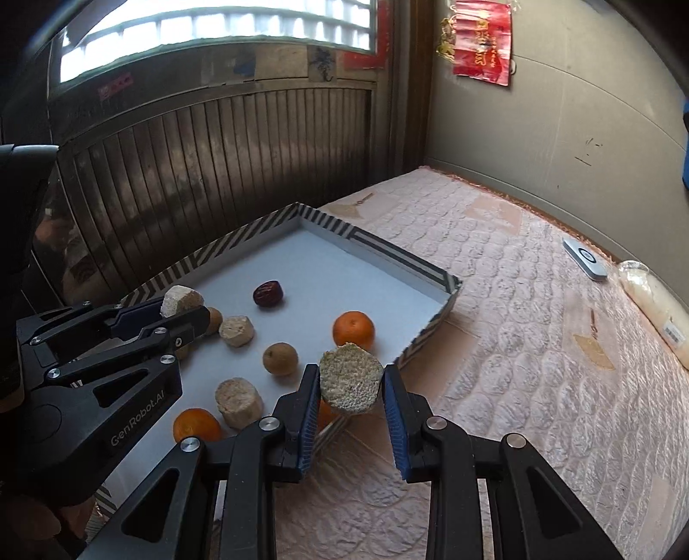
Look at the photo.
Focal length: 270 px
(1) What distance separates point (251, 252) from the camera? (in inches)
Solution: 11.6 in
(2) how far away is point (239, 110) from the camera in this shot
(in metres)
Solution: 0.297 m
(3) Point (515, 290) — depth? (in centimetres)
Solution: 26.1 cm
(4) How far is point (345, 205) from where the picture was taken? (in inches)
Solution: 15.3 in
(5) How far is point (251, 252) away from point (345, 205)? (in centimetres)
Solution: 17.1 cm
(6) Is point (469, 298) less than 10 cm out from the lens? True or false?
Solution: false
